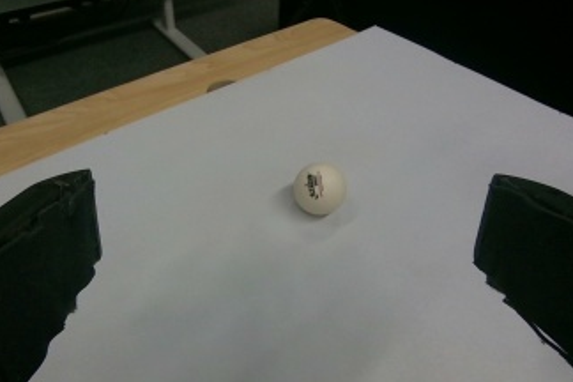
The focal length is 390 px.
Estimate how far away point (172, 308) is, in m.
0.247
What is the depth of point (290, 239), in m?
0.286
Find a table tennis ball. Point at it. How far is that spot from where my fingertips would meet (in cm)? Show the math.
Where the fingertips would meet: pixel (283, 197), depth ≈ 11.4 cm
Table tennis ball: pixel (320, 188), depth ≈ 27.8 cm
Ahead = object depth − fingertip depth = 27.8 − 11.4 = 16.4 cm
Right of the fingertips ≈ 4.1 cm
Down from the fingertips ≈ 0.4 cm
Distance = √(ahead² + right² + down²) = √(16.4² + 4.1² + 0.4²) = 16.9 cm
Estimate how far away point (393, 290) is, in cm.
26.0
